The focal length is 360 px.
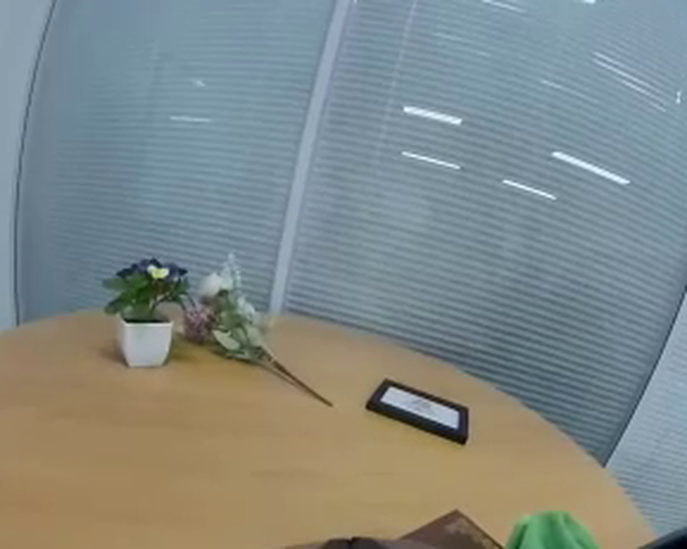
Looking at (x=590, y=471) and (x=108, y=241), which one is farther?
(x=108, y=241)

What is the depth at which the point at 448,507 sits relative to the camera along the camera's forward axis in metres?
0.301

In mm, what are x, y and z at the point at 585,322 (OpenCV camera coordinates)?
(644, 98, 843)

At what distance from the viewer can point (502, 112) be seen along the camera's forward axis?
0.856 m

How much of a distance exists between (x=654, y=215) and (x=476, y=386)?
0.694m

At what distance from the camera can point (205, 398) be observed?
1.351ft

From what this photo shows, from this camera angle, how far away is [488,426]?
1.699 ft

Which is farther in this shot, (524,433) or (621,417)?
(621,417)

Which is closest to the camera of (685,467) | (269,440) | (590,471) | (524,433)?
(269,440)

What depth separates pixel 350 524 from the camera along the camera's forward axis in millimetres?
255

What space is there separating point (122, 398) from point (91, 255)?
0.911m

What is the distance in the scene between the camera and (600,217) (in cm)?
82.7

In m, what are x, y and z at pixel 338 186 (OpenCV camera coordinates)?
(-0.012, -0.224, 0.932)

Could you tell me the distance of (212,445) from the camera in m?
0.323

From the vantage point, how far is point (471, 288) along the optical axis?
890 millimetres

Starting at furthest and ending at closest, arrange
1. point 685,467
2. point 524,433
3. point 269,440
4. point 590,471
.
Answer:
point 685,467, point 524,433, point 590,471, point 269,440

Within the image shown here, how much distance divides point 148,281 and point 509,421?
24.03 inches

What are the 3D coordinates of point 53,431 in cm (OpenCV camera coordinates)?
(-28.7, 13.5, 27.3)

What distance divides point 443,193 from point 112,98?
40.18 inches

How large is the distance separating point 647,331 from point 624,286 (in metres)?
0.157

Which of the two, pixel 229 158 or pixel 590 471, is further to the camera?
pixel 229 158

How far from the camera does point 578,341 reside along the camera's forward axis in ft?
2.785

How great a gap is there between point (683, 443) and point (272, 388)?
1.274m
